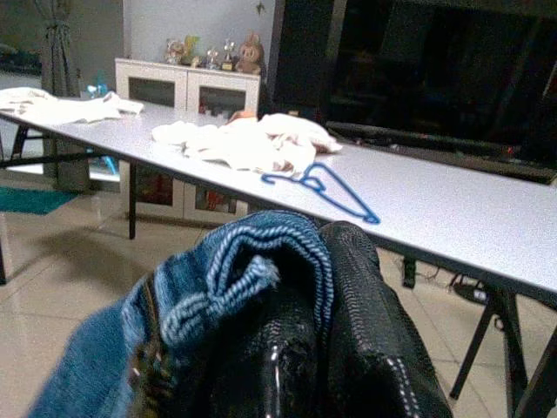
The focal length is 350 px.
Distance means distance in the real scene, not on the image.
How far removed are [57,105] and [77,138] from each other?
34.7 cm

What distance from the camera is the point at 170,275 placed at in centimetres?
6.8

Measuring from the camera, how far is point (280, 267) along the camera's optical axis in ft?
0.22

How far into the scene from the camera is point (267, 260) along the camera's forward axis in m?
0.07

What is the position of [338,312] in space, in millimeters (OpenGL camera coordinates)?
(11, -19, -63)

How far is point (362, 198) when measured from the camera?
0.58 meters

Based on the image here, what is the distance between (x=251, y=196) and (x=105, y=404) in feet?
1.49

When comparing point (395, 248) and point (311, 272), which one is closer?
point (311, 272)

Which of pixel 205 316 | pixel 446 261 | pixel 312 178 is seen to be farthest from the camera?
pixel 312 178

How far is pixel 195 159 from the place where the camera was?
26.96 inches

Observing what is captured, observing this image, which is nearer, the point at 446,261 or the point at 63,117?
the point at 446,261

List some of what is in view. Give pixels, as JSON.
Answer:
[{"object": "blue wire hanger", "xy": [326, 186]}]

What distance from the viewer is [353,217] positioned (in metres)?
0.49

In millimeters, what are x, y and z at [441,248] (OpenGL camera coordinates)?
(199, -55, -427)

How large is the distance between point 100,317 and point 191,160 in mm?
605

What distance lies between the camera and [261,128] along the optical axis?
2.605ft

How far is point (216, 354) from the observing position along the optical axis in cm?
6.1

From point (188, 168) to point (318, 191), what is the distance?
0.752 ft
